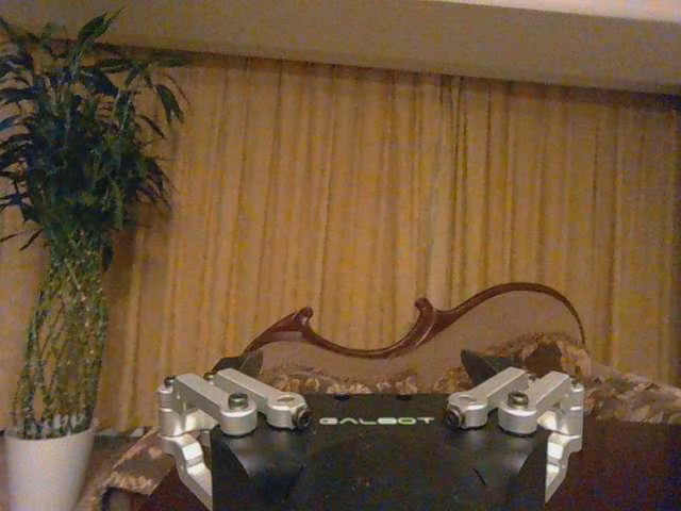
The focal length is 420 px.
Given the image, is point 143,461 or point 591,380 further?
point 591,380

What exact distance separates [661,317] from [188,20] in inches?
128.18

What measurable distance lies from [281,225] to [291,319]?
0.744m

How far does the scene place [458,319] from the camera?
6.653ft

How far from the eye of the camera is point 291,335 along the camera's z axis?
77.51 inches

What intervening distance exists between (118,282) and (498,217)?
2321 millimetres

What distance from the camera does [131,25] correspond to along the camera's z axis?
2208mm

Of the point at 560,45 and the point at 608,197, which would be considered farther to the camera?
the point at 608,197

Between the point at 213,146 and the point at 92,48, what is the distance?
0.799 m

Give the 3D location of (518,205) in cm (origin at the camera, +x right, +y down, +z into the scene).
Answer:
(110.4, -34.0, 261.6)

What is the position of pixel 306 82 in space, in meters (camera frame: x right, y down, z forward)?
(-0.217, -1.091, 2.563)

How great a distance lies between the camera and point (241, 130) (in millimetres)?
2528

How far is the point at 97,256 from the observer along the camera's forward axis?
1877mm

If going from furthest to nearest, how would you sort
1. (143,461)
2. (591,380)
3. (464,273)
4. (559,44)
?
(464,273) → (559,44) → (591,380) → (143,461)

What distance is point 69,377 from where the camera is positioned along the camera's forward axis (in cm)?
185.5

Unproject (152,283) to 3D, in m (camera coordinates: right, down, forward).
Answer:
(-1.117, 0.138, 2.460)

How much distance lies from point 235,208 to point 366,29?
1213 millimetres

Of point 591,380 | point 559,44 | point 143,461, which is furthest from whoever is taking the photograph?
point 559,44

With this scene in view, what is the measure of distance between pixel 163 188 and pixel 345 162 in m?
1.076

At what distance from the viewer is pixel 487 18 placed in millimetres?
1904

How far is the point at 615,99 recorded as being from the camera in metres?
2.695

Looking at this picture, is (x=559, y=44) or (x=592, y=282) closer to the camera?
(x=559, y=44)

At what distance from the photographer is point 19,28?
220.0 centimetres
